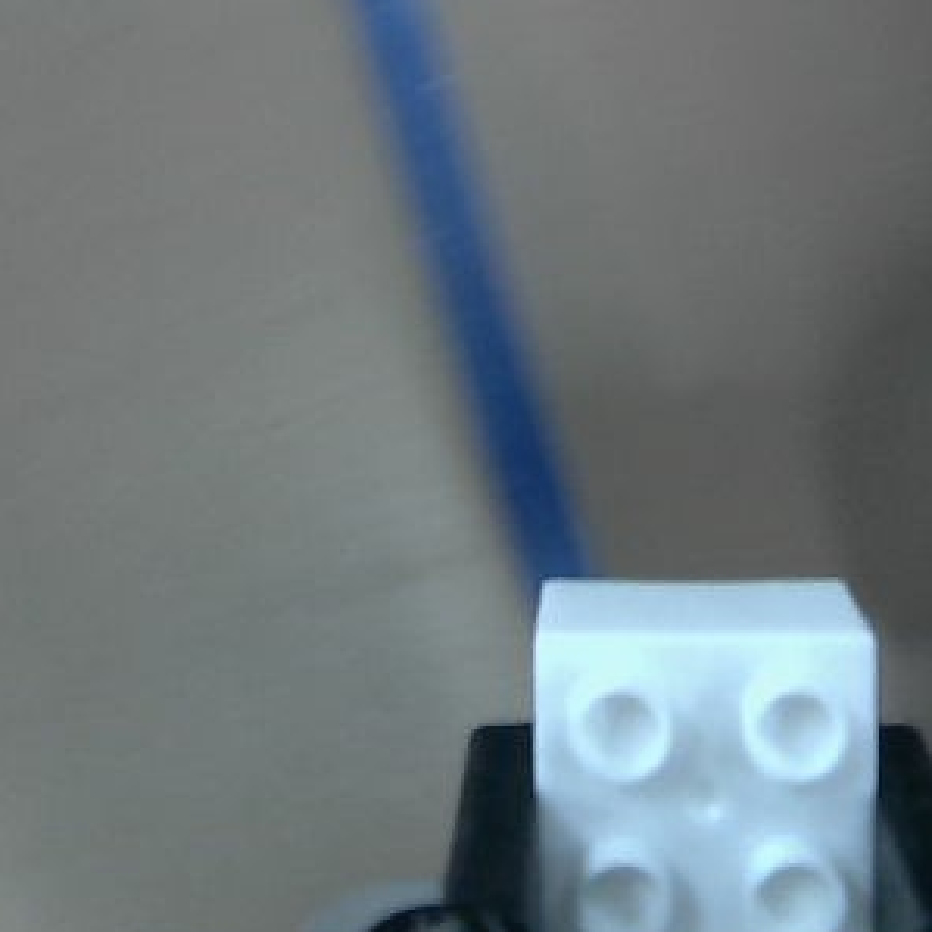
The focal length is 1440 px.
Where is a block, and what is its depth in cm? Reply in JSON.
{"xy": [702, 709], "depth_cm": 14.0}
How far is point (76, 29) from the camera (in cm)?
21.9
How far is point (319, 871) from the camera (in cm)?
21.9
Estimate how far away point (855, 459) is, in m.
0.206
